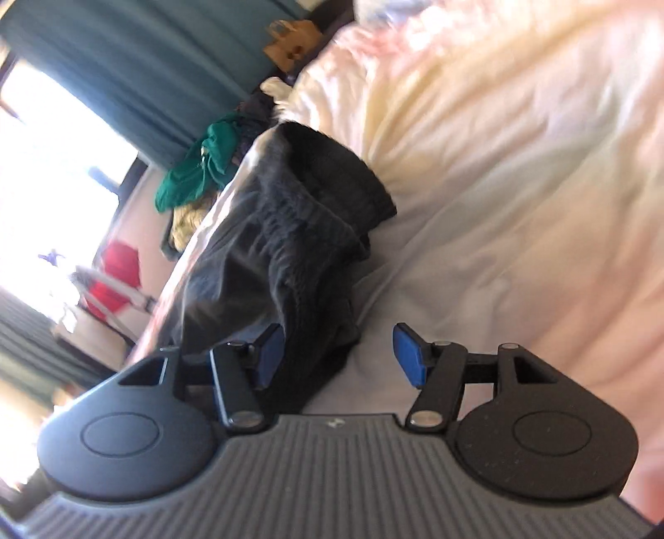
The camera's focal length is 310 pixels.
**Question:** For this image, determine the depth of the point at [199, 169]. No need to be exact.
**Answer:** 1350 mm

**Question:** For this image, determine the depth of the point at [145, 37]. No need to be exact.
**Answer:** 1076 mm

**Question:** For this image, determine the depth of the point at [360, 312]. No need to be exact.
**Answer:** 227 mm

